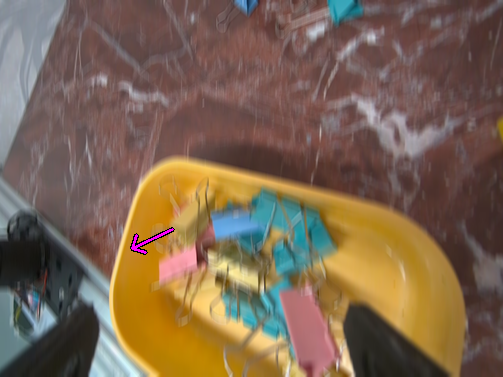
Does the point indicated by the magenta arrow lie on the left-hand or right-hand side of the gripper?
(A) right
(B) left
B
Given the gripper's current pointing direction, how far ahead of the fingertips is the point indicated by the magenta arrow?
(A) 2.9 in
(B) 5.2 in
B
